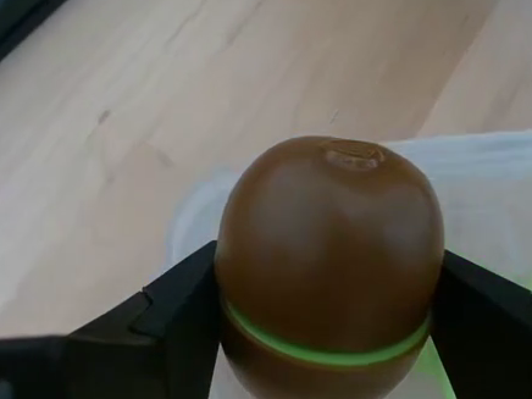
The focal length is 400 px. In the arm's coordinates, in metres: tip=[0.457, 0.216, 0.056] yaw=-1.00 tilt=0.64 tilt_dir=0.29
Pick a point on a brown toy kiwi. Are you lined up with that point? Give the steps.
Brown toy kiwi: pixel (330, 254)
Going straight down, the gripper lands at: (329, 264)
Error right in the picture ≈ -0.010 m
Error up in the picture ≈ -0.001 m
Picture right, in the arm's axes = (cos(yaw), sin(yaw)) = (cos(-1.00), sin(-1.00)) = (0.540, -0.841)
Picture up, in the arm's axes = (-sin(yaw), cos(yaw)) = (0.841, 0.540)
Move = error right × picture right + error up × picture up = -0.010 × (0.540, -0.841) + (-0.001) × (0.841, 0.540) = (-0.006, 0.008) m
New position = tip + move = (0.457, 0.216) + (-0.006, 0.008) = (0.451, 0.224) m
Length of the move = √((-0.006)² + 0.008²) = 0.010 m
Lined up (within 0.02 m)? 0.010 < 0.02, so yes
